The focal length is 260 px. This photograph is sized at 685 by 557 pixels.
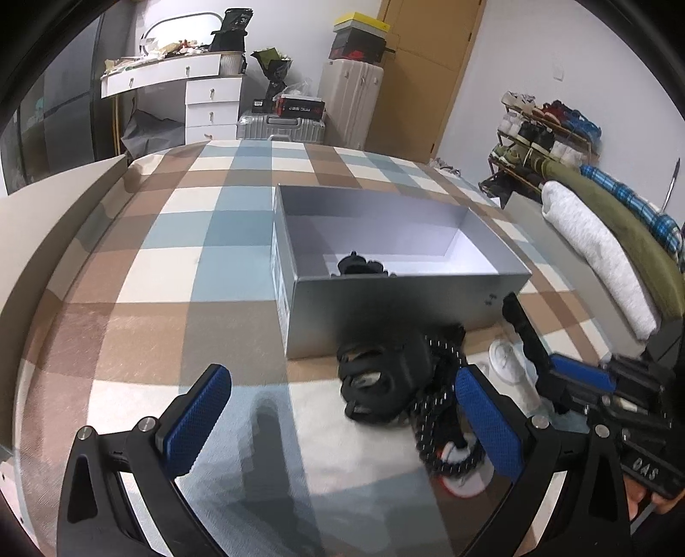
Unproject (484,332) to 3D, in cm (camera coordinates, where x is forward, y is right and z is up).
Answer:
(20.4, 12.3, -3.4)

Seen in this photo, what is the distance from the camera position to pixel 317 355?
0.16 m

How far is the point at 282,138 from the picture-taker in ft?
3.92

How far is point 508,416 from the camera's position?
67mm

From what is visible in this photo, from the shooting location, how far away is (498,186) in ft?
4.73

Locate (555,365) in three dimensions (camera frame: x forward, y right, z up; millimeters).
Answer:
(122, 135, -45)

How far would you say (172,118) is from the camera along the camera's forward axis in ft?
4.38

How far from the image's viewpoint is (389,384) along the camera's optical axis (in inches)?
4.80

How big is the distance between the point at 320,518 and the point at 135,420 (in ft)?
0.36

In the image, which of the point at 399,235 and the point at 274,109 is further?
the point at 274,109

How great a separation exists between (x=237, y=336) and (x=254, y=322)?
1.5cm

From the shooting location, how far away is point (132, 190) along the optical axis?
24.6 centimetres

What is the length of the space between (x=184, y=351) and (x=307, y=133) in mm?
1400

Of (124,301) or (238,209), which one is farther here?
(238,209)

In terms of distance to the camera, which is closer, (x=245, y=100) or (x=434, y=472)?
(x=434, y=472)

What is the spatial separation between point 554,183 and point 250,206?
51.7cm

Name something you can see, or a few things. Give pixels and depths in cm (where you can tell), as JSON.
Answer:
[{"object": "speckled coil tie", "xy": [433, 428]}, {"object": "grey box", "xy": [397, 295], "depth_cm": 13.3}]

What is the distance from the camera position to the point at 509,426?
6.2 centimetres
